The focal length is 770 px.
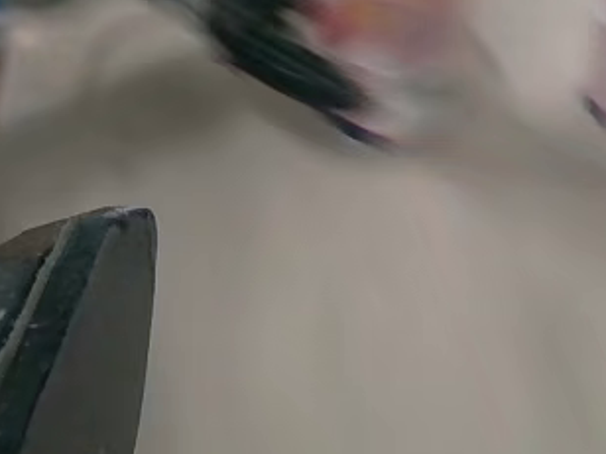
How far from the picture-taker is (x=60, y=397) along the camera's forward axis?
0.066 meters

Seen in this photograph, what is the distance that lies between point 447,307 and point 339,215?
0.069m

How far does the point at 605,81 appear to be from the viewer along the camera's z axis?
362 mm

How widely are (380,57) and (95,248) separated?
0.278m

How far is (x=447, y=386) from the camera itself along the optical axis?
0.886 ft

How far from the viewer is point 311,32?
0.354 m

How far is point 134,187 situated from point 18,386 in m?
0.309

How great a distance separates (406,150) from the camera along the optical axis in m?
0.370

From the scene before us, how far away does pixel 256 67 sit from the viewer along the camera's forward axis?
370mm

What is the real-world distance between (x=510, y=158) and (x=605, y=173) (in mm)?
43

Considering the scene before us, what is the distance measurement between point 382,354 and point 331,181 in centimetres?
10.1

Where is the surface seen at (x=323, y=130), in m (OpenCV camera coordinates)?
(0.011, -0.049, 0.385)

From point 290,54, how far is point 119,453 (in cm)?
29.6

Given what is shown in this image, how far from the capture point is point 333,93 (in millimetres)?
359

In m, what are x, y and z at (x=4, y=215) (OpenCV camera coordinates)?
(-0.137, -0.006, 0.359)

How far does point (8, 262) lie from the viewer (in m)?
0.075

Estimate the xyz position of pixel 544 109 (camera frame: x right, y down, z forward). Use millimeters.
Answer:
(124, -61, 385)

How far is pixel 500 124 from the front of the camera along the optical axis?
378mm
